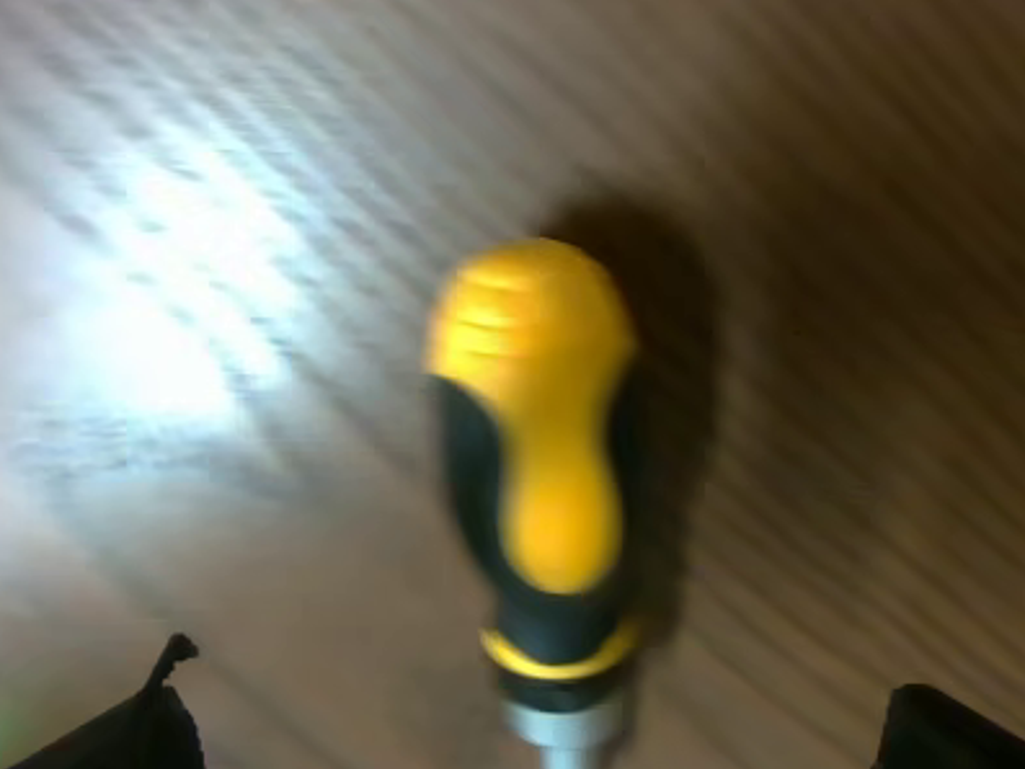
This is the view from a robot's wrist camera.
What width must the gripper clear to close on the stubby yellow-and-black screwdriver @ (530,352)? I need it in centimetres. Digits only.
2.4

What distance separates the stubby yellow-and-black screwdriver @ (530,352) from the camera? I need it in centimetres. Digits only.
10.7

